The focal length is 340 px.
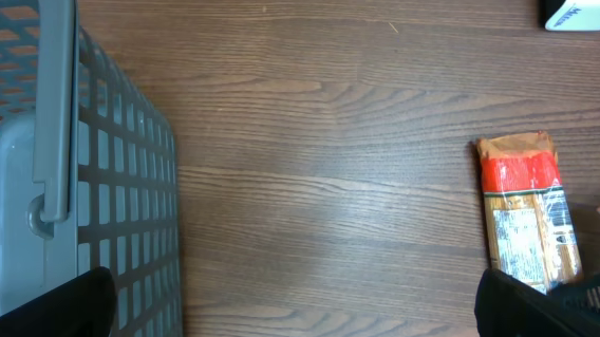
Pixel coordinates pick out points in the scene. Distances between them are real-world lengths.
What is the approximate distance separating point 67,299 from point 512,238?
1.412ft

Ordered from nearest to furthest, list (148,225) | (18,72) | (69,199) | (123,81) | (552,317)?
(552,317) < (69,199) < (123,81) < (148,225) < (18,72)

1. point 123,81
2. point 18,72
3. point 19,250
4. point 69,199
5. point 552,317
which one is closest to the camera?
point 552,317

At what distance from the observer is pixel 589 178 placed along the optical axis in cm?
42.1

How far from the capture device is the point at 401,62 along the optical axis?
0.45 m

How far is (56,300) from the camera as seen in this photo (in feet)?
0.24

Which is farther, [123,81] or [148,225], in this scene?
[148,225]

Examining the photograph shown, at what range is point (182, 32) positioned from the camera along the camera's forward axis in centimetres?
45.9

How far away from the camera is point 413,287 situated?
1.357ft

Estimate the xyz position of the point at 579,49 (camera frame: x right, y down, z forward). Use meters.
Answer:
(0.356, -0.152, 0.440)

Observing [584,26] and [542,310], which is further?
[584,26]

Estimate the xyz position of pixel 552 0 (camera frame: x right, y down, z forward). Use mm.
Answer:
(312, -207, 425)

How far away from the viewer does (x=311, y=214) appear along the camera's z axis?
0.43m

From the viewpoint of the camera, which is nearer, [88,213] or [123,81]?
[88,213]

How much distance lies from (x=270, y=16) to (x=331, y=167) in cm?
21.9

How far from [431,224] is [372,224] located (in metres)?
0.07

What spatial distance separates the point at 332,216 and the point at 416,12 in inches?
11.40

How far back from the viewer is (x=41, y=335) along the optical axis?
0.07m

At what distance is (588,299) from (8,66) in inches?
24.53

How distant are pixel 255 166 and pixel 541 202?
0.33m

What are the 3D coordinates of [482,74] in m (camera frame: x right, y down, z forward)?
(0.233, -0.120, 0.440)

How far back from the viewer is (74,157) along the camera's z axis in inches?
6.70

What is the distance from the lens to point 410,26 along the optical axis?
45.0 cm
